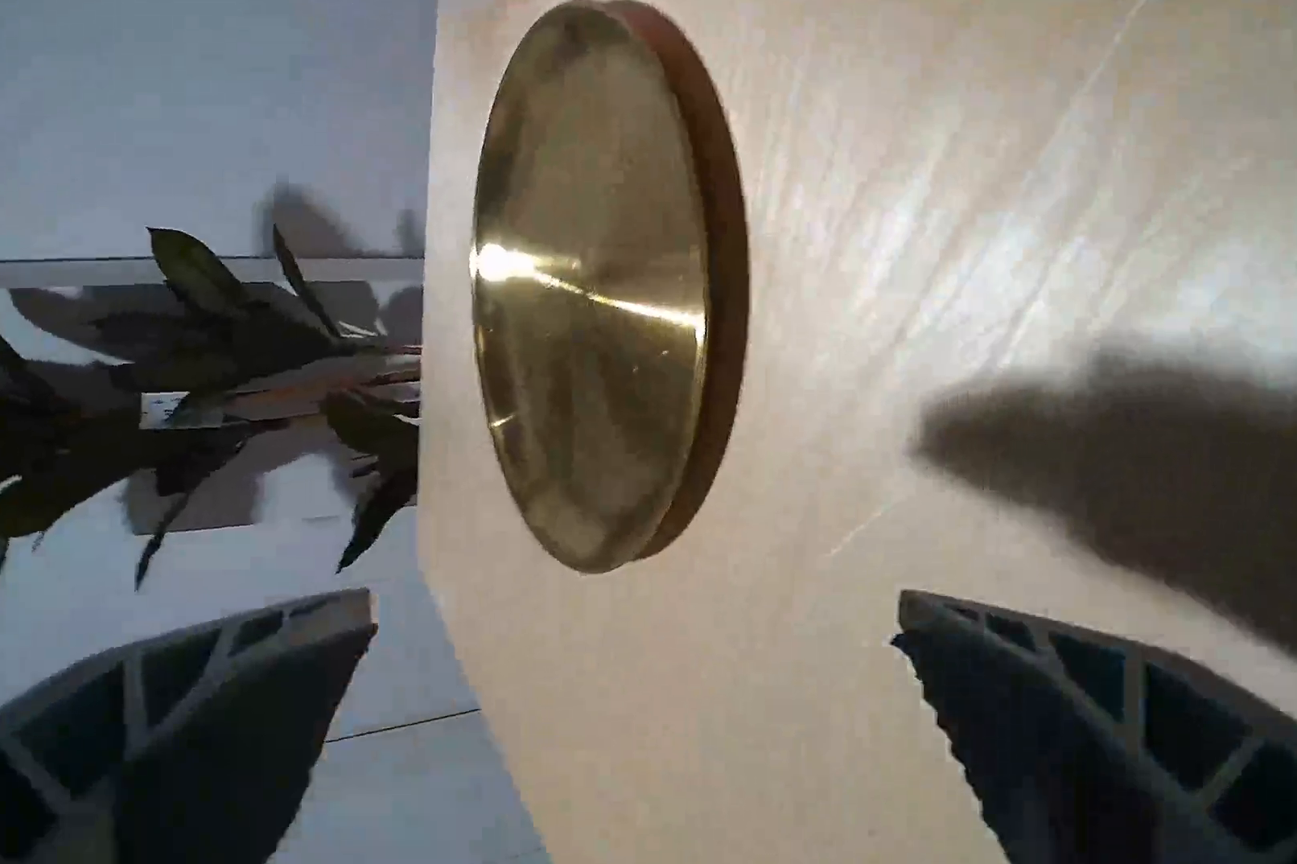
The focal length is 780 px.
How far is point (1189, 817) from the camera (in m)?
0.057
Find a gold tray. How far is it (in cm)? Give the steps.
Position in the image: (594, 242)
Opposite edges: (584, 2), (599, 571)
Size in the image = sqrt((599 - 584)^2 + (571 - 2)^2) = 569 px
True size ≈ 22.2 cm
Depth = focal length * true size / size in the image = 780 * 22.2 / 569 = 30.4 cm
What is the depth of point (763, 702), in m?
0.243
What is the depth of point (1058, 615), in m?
0.151
